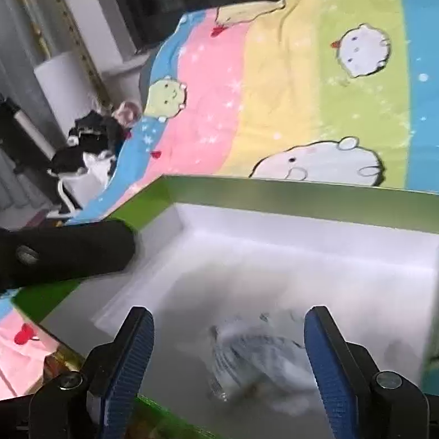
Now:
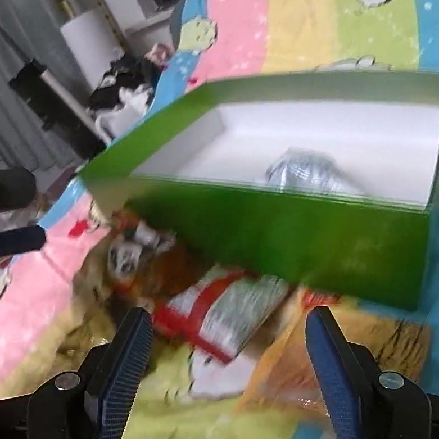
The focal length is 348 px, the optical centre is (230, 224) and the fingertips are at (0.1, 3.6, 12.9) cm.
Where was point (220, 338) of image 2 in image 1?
out of view
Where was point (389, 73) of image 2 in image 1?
[380, 188]
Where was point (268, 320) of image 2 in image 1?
out of view
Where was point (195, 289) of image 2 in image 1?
out of view
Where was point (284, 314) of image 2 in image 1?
out of view
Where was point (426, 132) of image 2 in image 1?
[418, 262]
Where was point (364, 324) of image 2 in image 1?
out of view
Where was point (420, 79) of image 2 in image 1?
[415, 199]
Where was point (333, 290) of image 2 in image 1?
out of view
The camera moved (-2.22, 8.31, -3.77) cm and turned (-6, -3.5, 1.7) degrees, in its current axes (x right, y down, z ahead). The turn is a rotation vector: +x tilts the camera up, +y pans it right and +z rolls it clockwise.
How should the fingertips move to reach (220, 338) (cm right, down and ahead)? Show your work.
Match in image 1: out of view, so can't triangulate
Estimated depth: about 17.6 cm
Right of the camera: about -0.5 cm
Down from the camera: about 6.0 cm
Offset = (right, down, depth) - fingertips = (-0.5, 6.0, 17.6) - (0.1, 3.6, 12.9) = (-0.6, 2.4, 4.7) cm
Between the fingers? no
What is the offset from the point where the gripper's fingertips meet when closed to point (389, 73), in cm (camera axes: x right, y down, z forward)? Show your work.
Match in image 1: (380, 188)
Lens distortion: too large to triangulate
Estimated depth: about 26.5 cm
Right of the camera: about 14.2 cm
Down from the camera: about -13.5 cm
Offset = (right, down, depth) - fingertips = (14.2, -13.5, 26.5) - (0.1, 3.6, 12.9) = (14.1, -17.1, 13.6) cm
Between the fingers? no
